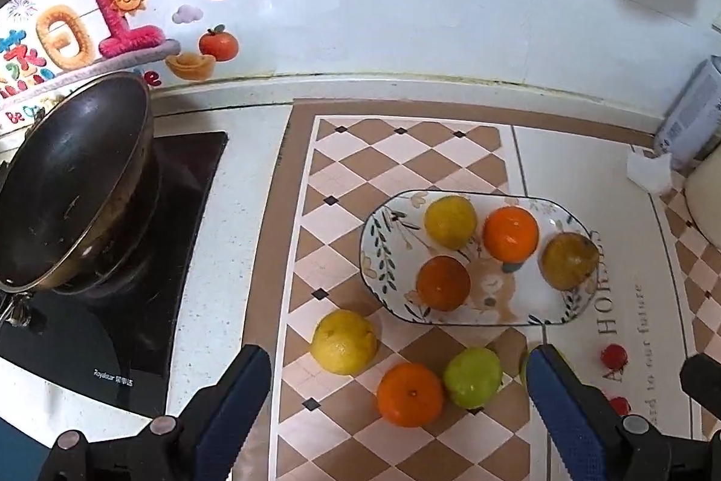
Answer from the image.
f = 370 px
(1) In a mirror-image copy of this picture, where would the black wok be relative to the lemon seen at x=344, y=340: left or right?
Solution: right
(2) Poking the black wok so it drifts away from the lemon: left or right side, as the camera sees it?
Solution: right
